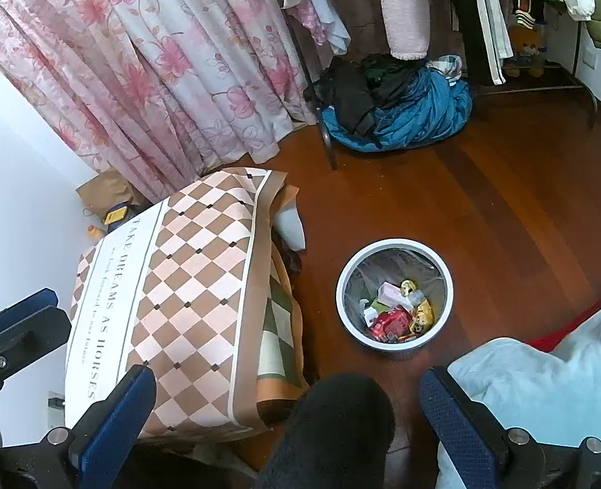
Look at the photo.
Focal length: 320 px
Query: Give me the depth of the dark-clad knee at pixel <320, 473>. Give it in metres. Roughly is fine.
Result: Roughly 0.31 metres from the viewpoint.
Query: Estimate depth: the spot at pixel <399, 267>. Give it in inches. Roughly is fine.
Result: 29 inches, roughly.
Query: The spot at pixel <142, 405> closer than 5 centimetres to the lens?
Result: no
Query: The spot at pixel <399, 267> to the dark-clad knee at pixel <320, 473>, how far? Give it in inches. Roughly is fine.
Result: I get 21 inches.
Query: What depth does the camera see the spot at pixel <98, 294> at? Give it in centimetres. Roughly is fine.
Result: 68 centimetres.
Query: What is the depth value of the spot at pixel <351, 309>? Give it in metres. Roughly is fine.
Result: 0.69 metres.
